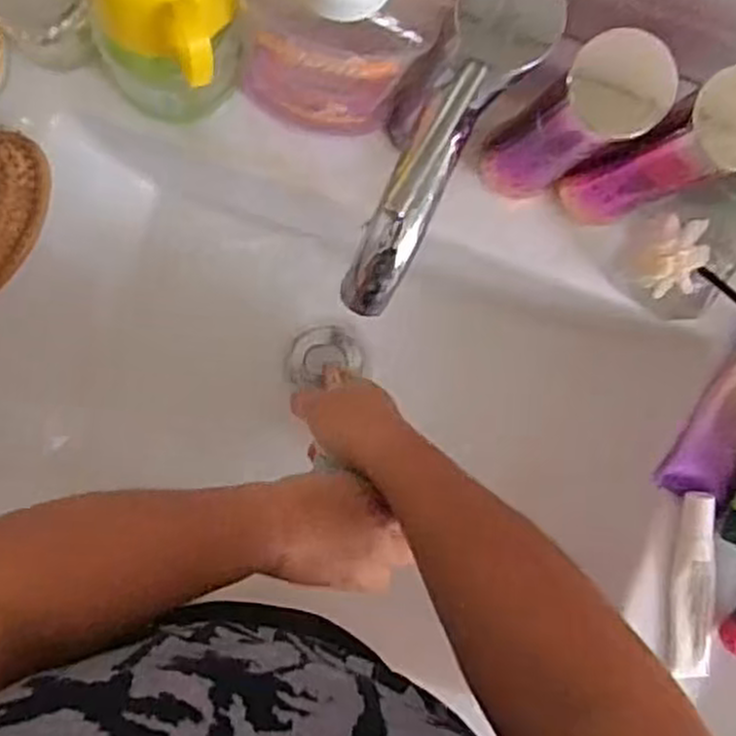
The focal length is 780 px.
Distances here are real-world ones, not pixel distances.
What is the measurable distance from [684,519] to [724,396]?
0.084 m

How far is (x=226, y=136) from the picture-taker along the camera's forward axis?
0.502 metres

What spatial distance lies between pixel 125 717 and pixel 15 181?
366 millimetres

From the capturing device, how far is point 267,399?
669 mm

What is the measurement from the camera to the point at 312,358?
649 millimetres

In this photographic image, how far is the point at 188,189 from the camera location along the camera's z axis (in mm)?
584

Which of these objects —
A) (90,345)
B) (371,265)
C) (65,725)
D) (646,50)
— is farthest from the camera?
(90,345)

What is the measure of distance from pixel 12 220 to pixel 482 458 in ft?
1.293

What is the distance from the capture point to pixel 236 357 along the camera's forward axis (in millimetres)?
651

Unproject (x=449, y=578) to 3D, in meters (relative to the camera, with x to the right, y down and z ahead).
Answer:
(0.039, 0.112, 0.419)

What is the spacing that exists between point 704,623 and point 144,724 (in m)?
0.431

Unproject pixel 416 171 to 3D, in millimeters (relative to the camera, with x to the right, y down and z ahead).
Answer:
(17, -83, 341)

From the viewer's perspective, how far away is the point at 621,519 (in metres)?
0.564

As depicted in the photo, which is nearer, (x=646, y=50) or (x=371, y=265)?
(x=646, y=50)

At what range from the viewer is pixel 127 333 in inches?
23.67

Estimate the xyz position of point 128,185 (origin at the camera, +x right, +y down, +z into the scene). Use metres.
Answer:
(-0.180, -0.134, 0.558)

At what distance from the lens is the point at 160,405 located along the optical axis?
0.632 m

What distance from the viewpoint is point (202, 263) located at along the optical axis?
61.5 cm

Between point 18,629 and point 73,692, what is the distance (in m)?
0.083

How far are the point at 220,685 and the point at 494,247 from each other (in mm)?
420

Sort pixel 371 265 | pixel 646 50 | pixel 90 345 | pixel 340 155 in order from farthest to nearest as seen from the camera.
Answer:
pixel 90 345
pixel 340 155
pixel 371 265
pixel 646 50
